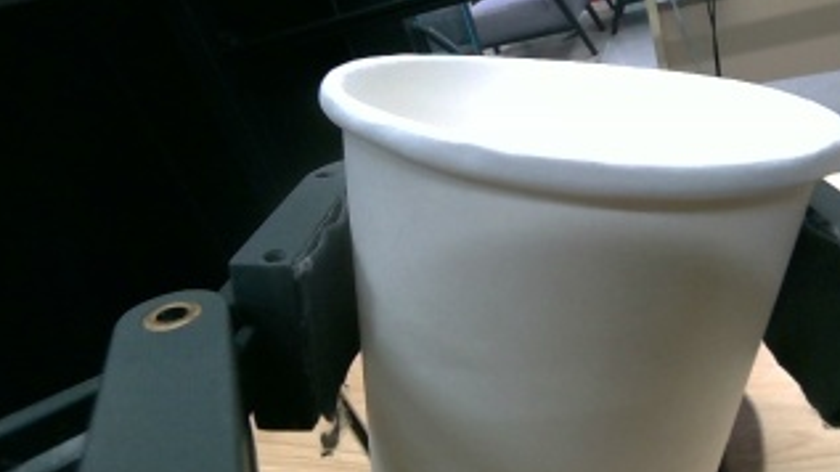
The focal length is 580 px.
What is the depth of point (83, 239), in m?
1.11
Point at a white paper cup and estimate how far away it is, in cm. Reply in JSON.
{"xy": [581, 194], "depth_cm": 5.4}
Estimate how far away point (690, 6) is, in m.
1.43
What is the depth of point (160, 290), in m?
1.23
